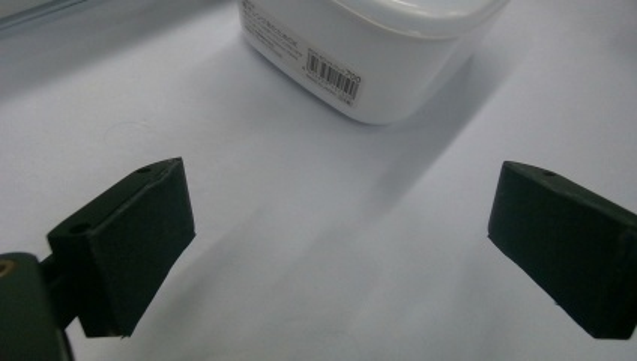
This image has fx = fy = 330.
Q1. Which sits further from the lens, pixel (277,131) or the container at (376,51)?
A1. pixel (277,131)

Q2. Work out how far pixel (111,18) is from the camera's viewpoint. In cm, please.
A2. approx. 17.1 cm

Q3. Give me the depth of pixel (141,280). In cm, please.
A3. approx. 7.0 cm

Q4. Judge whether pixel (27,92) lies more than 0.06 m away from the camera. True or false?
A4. true

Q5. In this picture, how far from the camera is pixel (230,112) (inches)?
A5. approx. 5.9 in

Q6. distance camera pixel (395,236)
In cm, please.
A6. approx. 12.9 cm

